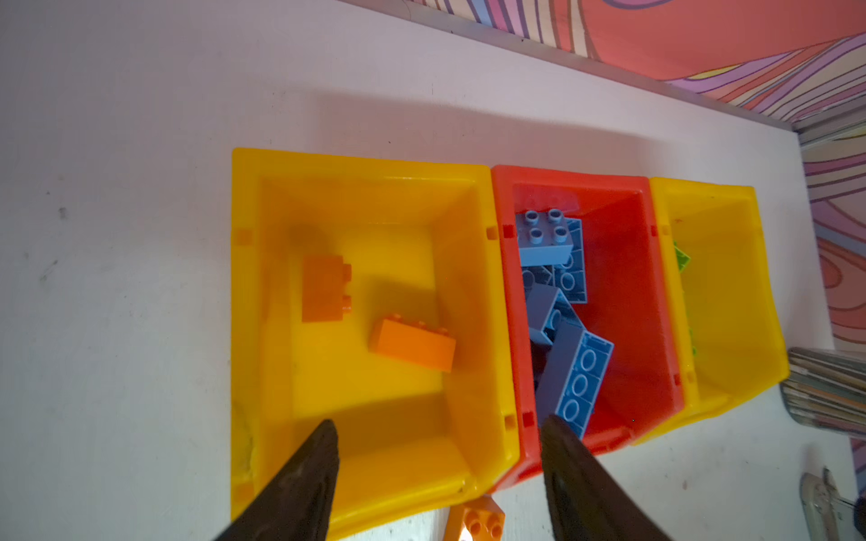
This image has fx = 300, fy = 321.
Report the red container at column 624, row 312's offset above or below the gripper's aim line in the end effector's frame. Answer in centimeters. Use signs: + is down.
3.5
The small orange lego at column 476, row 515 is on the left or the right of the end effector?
right
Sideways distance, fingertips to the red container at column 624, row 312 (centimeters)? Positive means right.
13.4
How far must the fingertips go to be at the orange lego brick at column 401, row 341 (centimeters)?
8.5
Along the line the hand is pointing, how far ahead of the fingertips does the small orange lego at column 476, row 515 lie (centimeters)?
4.6
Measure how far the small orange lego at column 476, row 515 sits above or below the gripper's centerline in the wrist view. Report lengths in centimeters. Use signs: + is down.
13.6
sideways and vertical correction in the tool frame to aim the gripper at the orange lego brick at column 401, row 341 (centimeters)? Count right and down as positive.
[-1.8, 2.8]
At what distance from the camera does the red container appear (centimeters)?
21.2
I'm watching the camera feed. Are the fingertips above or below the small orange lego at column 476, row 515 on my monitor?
above
